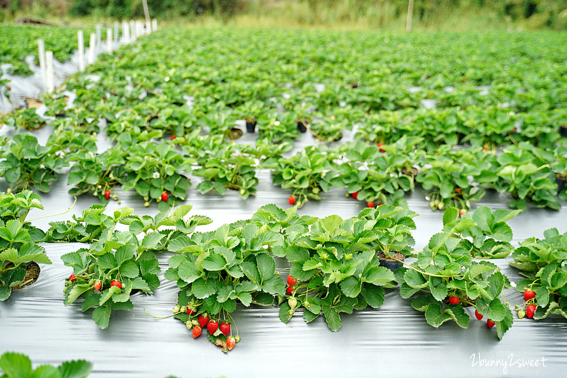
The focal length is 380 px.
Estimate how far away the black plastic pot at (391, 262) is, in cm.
194.8
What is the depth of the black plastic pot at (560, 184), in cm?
303.1
